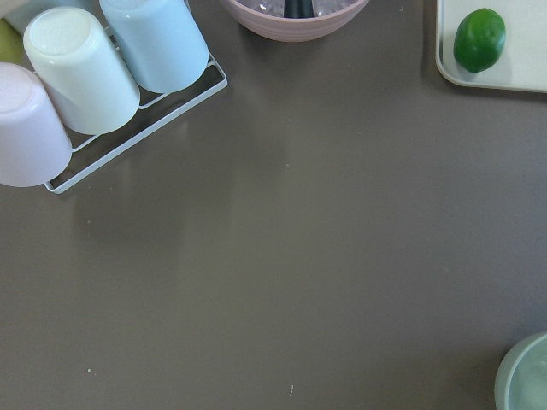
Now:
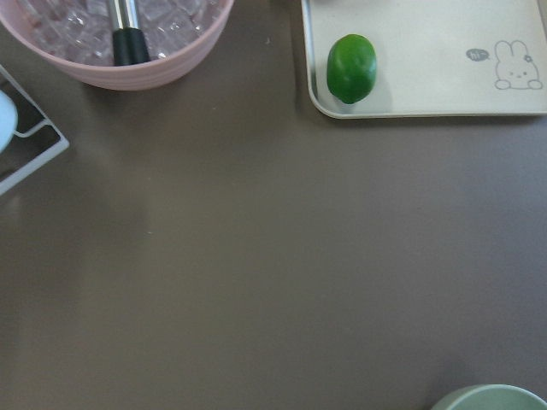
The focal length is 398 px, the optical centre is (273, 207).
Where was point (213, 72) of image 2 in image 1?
[351, 33]
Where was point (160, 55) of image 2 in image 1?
[319, 13]
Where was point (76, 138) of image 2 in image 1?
[233, 79]
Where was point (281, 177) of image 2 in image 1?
[401, 131]
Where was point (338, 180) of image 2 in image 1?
[452, 140]
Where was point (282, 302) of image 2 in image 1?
[390, 237]
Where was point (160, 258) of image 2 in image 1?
[292, 186]
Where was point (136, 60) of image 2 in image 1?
[303, 14]
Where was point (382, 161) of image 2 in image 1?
[495, 127]
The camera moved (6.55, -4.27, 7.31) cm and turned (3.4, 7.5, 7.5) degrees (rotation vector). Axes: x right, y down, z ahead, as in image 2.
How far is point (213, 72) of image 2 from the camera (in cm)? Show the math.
Match in image 1: (351, 33)
Lens distortion: small
Without the rotation = (351, 33) rotated by (-3.4, -7.5, -7.5) degrees = (276, 57)
Parallax in x = 276 - 213 = 63 px
Pixels from centre = 276 - 273 = 3 px
Depth = (focal length * move right - pixels from centre * move ahead) / parallax = (398 * 6.55 - 3 * 7.31) / 63 = (2606.9 - 21.93) / 63 = 2584.97 / 63 = 41.0 cm
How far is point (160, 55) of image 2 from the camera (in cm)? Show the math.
Match in image 1: (319, 13)
Lens distortion: small
Without the rotation = (319, 13) rotated by (-3.4, -7.5, -7.5) degrees = (243, 41)
Parallax in x = 243 - 160 = 83 px
Pixels from centre = 243 - 273 = -30 px
Depth = (focal length * move right - pixels from centre * move ahead) / parallax = (398 * 6.55 - (-30) * 7.31) / 83 = (2606.9 - (-219.3)) / 83 = 2826.2 / 83 = 34.1 cm
